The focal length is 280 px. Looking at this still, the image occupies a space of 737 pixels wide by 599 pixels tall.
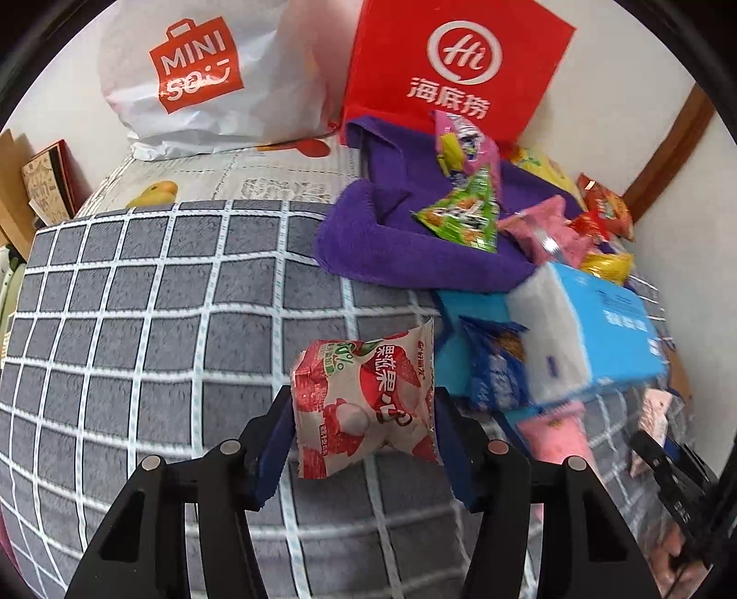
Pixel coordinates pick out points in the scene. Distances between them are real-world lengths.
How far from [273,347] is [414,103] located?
0.970 feet

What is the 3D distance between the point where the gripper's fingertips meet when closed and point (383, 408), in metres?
0.032

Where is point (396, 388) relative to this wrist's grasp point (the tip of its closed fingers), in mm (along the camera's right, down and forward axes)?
(13, -9, -26)

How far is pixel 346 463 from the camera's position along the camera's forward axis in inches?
3.92

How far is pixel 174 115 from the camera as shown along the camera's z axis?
18.0 cm

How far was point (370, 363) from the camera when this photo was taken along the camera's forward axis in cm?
10.8

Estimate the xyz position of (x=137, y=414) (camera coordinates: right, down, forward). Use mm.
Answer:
(-118, 49, 108)

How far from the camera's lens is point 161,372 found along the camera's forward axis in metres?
0.122

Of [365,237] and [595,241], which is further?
[595,241]

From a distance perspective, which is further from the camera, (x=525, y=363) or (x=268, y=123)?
(x=268, y=123)

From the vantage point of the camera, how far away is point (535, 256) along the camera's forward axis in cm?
21.0

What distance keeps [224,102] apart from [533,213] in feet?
1.009

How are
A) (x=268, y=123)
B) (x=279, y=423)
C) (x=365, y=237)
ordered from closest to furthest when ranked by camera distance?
(x=279, y=423), (x=365, y=237), (x=268, y=123)

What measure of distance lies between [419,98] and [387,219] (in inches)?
6.98

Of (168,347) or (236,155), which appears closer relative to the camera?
(168,347)

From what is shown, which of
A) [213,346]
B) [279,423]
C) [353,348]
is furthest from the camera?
[213,346]

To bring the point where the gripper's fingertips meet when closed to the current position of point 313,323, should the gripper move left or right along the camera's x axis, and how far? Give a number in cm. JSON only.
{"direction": "left", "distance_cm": 2.7}

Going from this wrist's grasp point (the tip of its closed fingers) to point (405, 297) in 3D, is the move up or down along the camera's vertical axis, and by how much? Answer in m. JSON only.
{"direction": "up", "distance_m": 0.049}

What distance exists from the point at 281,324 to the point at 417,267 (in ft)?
0.281

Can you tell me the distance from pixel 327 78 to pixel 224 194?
19.8 cm

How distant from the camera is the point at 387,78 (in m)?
0.220

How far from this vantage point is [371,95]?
23.8 centimetres

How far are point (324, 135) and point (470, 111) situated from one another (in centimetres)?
18.1

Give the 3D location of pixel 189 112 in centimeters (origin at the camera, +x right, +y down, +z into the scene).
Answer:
(-17.0, -20.5, 18.3)

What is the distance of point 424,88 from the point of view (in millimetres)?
229

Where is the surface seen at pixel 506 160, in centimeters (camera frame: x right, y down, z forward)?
(18.8, -20.9, 29.2)

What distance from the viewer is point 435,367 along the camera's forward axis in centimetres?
15.9
